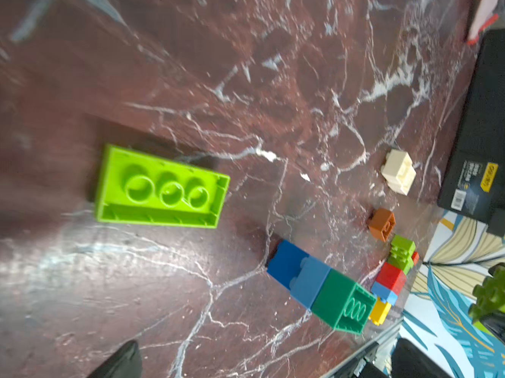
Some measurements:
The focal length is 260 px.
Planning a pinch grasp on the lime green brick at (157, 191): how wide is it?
3.2 centimetres
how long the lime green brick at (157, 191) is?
6.5 centimetres
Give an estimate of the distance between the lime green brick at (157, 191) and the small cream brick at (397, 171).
28.4 centimetres
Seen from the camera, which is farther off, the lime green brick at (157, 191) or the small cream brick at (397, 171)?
the small cream brick
